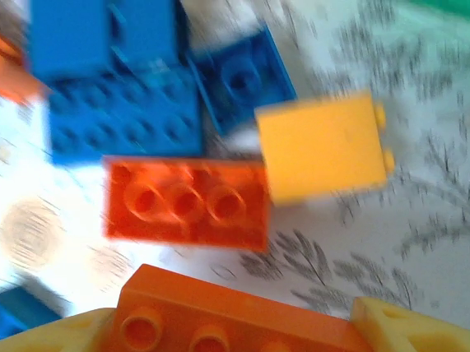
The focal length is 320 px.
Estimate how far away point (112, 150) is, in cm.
12.7
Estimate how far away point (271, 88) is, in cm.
12.0
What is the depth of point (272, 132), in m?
0.109
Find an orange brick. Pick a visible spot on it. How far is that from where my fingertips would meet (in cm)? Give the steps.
Where the fingertips would meet: pixel (231, 319), depth ≈ 9.3 cm
Orange brick: pixel (185, 336), depth ≈ 6.9 cm
Ahead = object depth - fingertip depth = 6.9 - 9.3 = -2.4 cm
Right of the fingertips ≈ -1.0 cm
Down from the fingertips ≈ -0.5 cm
Straight-line distance = sqrt(ahead^2 + right^2 + down^2) = sqrt((-2.4)^2 + (-1.0)^2 + (-0.5)^2) = 2.6 cm
